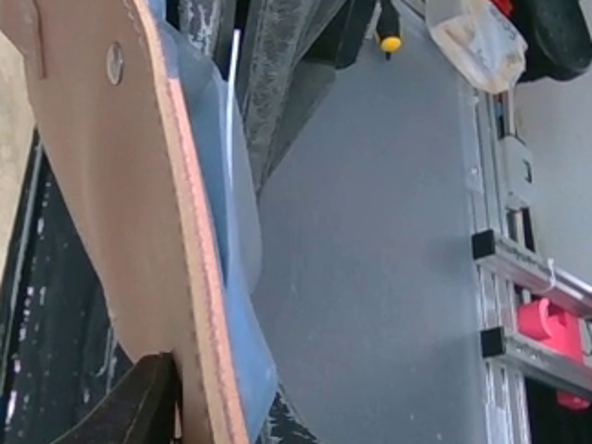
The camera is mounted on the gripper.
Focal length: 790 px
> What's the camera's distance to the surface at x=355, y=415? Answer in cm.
64 cm.
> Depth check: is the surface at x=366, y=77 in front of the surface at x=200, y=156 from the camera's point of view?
No.
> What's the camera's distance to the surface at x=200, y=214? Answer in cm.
11 cm.
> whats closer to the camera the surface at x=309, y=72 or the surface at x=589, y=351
The surface at x=309, y=72.
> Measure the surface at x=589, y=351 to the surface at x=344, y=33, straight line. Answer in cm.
93 cm.
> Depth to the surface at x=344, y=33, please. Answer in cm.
19 cm.
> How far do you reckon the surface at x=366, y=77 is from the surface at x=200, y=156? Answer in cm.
72 cm.
